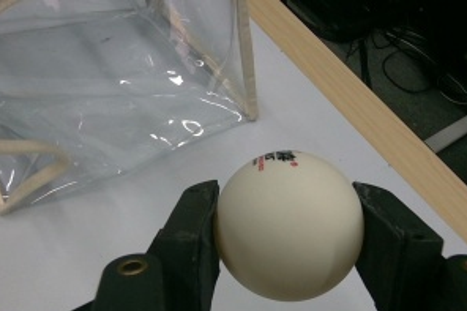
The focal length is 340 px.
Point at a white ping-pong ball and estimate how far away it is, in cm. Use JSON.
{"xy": [287, 217], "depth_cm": 7.9}
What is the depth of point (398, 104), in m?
1.454
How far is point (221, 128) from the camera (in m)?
0.353
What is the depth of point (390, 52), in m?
1.625
